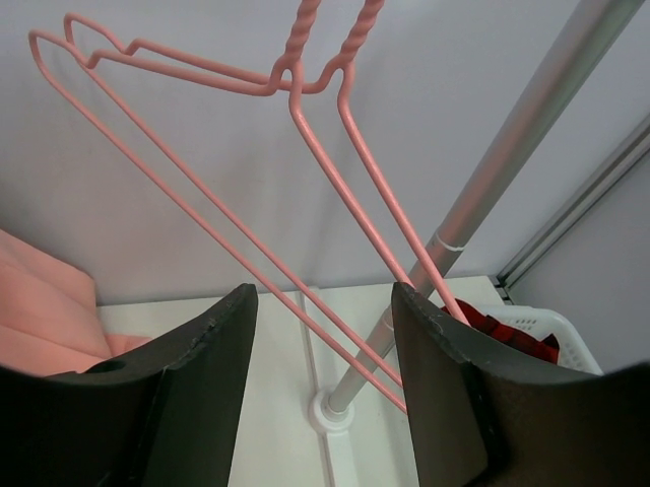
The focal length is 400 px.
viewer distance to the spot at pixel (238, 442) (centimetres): 46.8
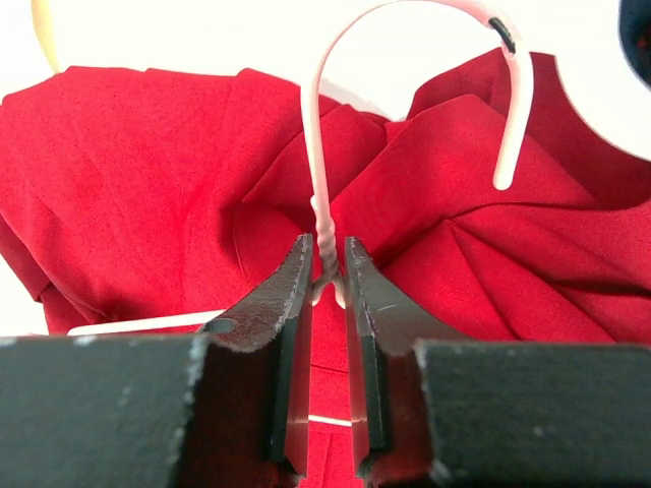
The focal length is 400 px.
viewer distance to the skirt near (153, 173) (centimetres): 23.3
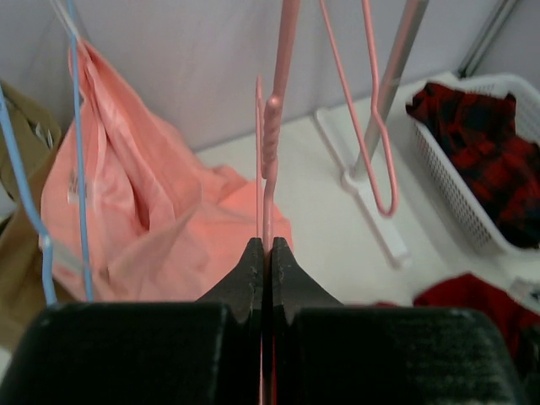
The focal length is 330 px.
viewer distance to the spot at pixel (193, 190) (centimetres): 34.8
